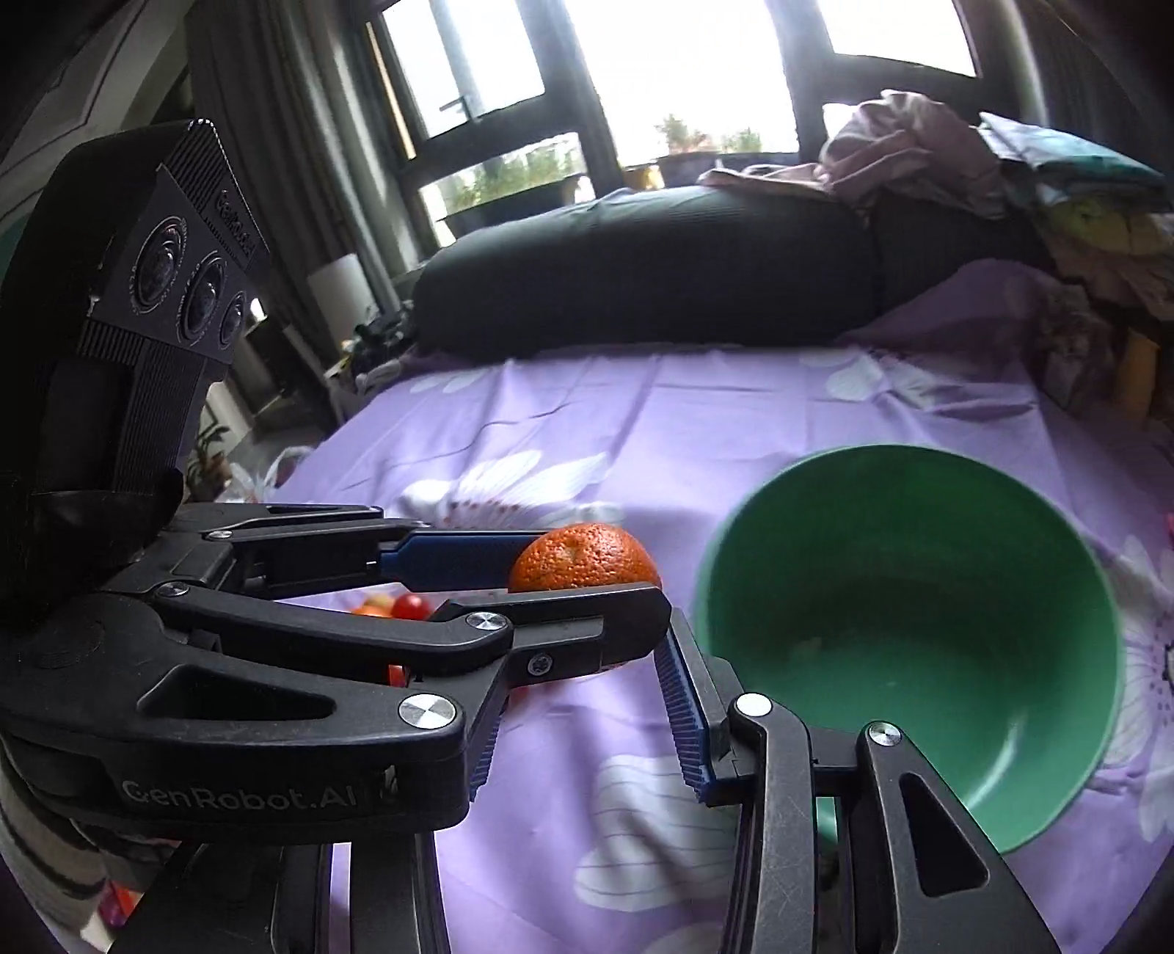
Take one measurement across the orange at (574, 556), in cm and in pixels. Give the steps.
True size ≈ 3.3 cm
Endpoints: (516, 559), (648, 553)
Size in the image = √((648 - 516)² + (559 - 553)²) = 132 px
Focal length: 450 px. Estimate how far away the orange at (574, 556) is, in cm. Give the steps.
Depth = focal length · true size / size in the image = 450 · 3.3 / 132 = 11.2 cm
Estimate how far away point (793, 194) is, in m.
0.44
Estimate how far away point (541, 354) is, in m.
0.63
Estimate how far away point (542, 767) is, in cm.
19.2
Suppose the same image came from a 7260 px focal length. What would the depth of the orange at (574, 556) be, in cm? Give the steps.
Depth = focal length · true size / size in the image = 7260 · 3.3 / 132 = 181.5 cm
